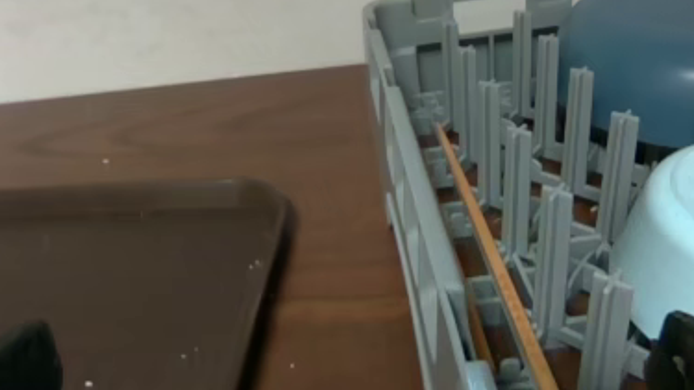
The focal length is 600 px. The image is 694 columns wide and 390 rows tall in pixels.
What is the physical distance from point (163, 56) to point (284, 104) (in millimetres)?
152

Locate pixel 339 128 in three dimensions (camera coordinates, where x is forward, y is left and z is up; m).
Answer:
(0.506, 0.006, 0.057)

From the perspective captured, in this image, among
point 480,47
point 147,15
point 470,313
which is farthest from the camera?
point 147,15

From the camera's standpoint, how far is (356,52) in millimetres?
601

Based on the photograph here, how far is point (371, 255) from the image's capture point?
14.54 inches

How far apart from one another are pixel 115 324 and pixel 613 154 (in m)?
0.284

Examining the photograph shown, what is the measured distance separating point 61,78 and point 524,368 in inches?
22.11

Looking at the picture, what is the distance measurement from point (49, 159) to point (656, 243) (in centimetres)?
48.3

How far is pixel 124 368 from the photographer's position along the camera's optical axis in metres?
0.316

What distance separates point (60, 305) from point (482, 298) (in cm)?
24.7

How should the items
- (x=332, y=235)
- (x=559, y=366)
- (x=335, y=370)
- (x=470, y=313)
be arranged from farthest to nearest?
(x=332, y=235), (x=335, y=370), (x=559, y=366), (x=470, y=313)

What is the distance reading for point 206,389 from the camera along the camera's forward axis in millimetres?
300

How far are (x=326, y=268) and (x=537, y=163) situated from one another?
0.156m

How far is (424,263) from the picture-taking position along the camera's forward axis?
0.749 ft

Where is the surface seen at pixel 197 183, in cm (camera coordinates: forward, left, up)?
(44.0, 11.0, 0.9)

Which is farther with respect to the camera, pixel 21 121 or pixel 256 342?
pixel 21 121

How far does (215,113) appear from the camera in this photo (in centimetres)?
55.9

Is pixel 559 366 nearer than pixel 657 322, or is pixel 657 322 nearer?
pixel 657 322

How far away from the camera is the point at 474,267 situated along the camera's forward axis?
0.331 m

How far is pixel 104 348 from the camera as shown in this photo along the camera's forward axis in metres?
0.330

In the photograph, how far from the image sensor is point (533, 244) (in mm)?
335

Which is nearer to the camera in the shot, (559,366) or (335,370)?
(559,366)

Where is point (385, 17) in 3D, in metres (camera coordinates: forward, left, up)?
(0.458, -0.030, 0.138)
